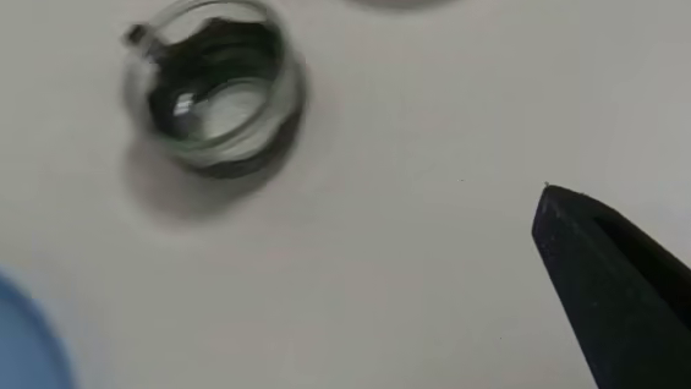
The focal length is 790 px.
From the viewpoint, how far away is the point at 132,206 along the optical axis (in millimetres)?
380

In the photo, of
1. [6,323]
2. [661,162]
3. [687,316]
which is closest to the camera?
[687,316]

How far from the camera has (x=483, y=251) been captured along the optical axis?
331 millimetres

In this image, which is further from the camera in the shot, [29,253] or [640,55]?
[29,253]

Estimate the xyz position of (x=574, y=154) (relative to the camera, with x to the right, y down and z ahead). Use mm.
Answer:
(88, -15, 337)

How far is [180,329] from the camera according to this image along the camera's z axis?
1.150 ft

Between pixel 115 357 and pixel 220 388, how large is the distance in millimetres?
56

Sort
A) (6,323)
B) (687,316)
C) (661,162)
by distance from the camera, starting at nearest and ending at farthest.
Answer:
(687,316)
(661,162)
(6,323)

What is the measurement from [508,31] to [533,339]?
0.439ft

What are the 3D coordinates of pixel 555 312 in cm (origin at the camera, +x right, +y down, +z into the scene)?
(7.7, 4.5, 31.7)

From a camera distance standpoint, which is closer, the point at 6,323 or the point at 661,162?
the point at 661,162

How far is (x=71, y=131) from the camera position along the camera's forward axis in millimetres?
405

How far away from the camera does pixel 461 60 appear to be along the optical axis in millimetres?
364

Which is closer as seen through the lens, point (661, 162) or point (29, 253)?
point (661, 162)

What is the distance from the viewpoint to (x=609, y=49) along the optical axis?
350 millimetres

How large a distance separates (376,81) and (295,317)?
113 millimetres

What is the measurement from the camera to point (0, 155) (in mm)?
411

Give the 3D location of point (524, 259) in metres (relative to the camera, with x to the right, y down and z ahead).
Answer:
(0.068, 0.026, 0.327)

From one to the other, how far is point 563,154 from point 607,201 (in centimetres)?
2.5

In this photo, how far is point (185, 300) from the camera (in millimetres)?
355

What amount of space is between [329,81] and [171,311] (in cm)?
13.0

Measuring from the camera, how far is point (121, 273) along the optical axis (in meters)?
0.37

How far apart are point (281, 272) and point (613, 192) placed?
13.5cm
